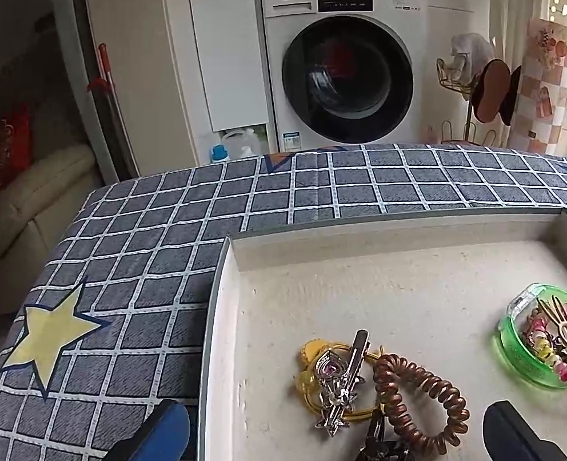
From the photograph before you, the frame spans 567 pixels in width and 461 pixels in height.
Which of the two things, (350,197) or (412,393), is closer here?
(412,393)

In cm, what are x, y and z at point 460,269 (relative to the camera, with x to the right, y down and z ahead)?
(13.2, 2.5, 23.9)

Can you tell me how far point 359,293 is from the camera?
23.5cm

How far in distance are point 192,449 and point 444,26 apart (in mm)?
1486

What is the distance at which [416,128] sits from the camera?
135.4 centimetres

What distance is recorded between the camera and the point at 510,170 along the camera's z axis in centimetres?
36.9

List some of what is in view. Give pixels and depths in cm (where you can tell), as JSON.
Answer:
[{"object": "shallow white tray", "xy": [388, 277], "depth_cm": 24.3}, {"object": "washing machine", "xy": [348, 76], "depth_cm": 117.7}, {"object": "silver clip", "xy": [343, 391], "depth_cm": 16.4}, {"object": "sofa", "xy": [6, 231]}, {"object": "green bangle", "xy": [531, 362]}, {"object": "blue-grey checked cloth", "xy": [148, 254], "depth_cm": 32.2}]

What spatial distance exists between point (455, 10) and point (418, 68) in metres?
0.32

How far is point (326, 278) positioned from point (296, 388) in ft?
0.29

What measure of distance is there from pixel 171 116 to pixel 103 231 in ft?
2.61

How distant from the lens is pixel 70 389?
20.6 cm

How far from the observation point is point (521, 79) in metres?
0.84

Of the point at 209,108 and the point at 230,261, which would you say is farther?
the point at 209,108

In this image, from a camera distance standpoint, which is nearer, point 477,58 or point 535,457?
point 535,457

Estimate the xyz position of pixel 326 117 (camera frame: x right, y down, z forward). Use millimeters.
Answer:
(151, -441, 1314)

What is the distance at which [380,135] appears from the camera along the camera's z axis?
1206 mm

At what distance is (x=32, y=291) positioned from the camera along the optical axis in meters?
0.31

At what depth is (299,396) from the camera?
17.9cm
